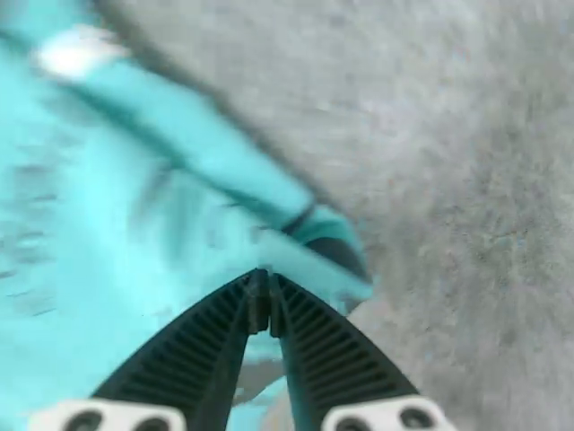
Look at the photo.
What's nearer the camera in this picture, the spot at pixel (251, 317) or the spot at pixel (406, 158)?
Answer: The spot at pixel (251, 317)
distance camera the spot at pixel (286, 224)
Answer in centimeters.
Answer: 14.4 cm
What's nearer the camera in this picture, the spot at pixel (171, 381) or the spot at pixel (439, 267)?
Answer: The spot at pixel (171, 381)
depth of the spot at pixel (390, 173)
Answer in centimeters.
Answer: 15.9 cm
Along the viewing direction, how far away is the spot at pixel (405, 277)? Answer in centimeters.
Answer: 17.1 cm
So how far is the spot at pixel (439, 267) from the spot at pixel (405, 277)? Answer in centimeters.
Answer: 1.5 cm
